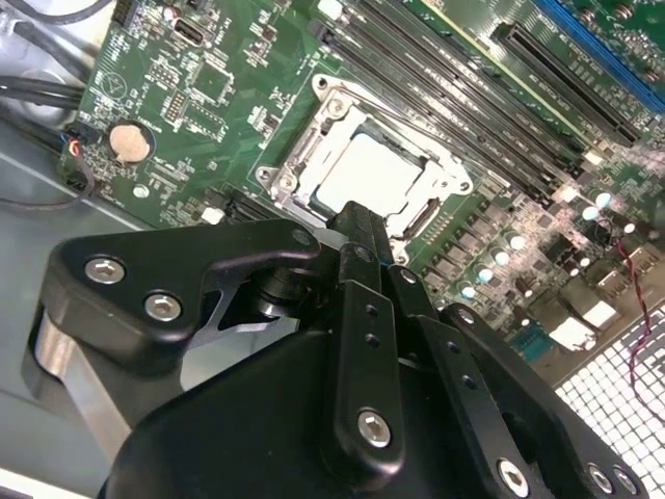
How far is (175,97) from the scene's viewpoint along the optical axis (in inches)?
8.15

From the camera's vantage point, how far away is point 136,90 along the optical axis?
206mm

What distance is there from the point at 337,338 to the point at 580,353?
0.742 ft

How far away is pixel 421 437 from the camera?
2.89 inches

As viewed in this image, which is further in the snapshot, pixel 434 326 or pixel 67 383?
pixel 434 326

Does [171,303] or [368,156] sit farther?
[368,156]

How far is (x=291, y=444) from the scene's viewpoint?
6.2cm

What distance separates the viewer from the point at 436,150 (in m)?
0.218

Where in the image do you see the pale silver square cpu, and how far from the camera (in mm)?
(373,177), 218 mm

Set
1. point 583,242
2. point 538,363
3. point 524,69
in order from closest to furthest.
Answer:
point 524,69 < point 583,242 < point 538,363

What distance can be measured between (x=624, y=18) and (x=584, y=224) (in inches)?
4.71

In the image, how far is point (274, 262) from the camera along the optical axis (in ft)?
0.331

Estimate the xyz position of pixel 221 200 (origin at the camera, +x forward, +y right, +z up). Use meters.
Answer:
(0.213, -0.056, 0.024)

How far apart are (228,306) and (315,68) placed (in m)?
0.146

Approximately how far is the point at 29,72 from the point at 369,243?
21.0cm

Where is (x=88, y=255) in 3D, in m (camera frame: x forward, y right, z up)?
(0.072, -0.043, -0.001)

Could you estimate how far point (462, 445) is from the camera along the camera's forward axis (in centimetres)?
6.9

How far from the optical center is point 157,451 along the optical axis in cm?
5.3
